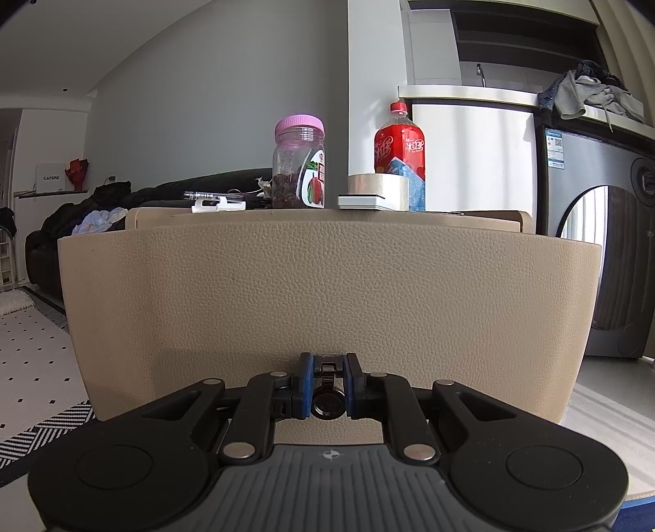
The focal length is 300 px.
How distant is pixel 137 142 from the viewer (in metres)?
2.360

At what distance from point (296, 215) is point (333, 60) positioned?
1.861 meters

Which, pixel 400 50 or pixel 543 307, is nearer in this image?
pixel 543 307

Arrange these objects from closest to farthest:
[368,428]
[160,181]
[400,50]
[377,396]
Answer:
[377,396], [368,428], [400,50], [160,181]

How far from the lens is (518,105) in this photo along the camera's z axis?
77.5cm

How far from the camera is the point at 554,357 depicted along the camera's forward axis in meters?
0.151

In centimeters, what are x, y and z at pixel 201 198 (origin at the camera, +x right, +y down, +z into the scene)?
(-14.7, -10.6, 32.1)

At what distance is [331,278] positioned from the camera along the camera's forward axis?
143 millimetres

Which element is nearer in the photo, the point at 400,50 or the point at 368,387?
the point at 368,387

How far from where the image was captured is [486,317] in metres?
0.145

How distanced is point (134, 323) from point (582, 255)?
0.271 metres

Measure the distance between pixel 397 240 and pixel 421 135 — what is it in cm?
42.7

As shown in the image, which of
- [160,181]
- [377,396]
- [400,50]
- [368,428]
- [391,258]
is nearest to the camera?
[377,396]

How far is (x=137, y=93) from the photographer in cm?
226.5

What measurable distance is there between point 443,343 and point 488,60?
1.844m

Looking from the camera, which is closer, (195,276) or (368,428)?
(195,276)

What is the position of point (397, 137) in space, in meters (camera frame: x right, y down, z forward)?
(0.117, -0.256, 0.458)

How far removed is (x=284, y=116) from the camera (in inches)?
68.26

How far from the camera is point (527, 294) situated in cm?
14.2

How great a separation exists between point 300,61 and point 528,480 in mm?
2208

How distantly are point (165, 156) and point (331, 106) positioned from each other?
62.14 inches

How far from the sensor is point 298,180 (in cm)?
33.5

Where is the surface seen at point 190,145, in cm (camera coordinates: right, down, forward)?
(-111.0, -117.0, 208.0)
